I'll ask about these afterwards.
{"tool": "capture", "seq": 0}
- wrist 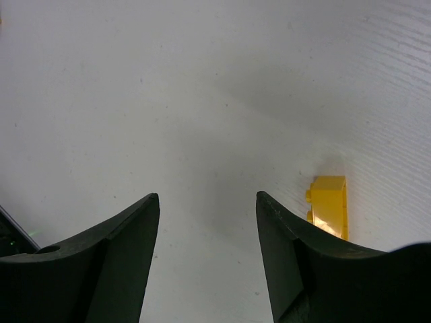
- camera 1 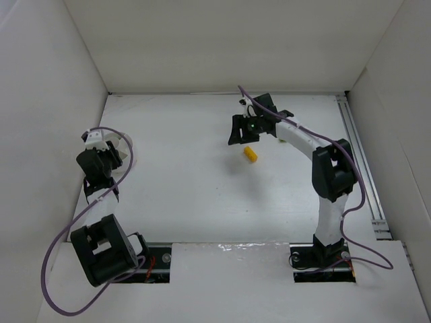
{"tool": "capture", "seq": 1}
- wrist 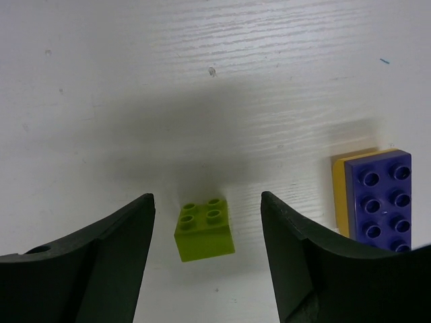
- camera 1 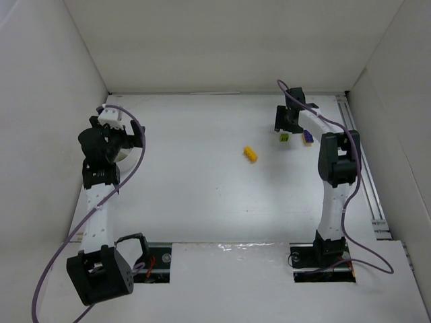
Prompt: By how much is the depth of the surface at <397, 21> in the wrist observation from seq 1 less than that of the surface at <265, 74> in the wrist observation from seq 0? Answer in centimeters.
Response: 5.7 cm

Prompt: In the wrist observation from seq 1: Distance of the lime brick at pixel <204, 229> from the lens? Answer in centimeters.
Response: 14.6 cm

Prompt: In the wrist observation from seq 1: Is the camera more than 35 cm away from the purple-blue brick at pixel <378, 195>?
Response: No

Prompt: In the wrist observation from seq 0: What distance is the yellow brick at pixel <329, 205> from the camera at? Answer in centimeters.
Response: 17.1 cm

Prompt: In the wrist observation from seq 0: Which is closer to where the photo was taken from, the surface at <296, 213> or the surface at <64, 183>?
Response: The surface at <296, 213>

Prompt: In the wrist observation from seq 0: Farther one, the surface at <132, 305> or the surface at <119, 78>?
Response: The surface at <119, 78>

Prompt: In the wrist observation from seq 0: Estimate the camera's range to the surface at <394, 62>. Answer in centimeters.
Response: 16.0 cm

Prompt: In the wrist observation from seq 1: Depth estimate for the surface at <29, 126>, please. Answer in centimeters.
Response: 15.9 cm

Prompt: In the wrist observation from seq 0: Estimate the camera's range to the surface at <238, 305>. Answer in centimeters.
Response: 27.1 cm

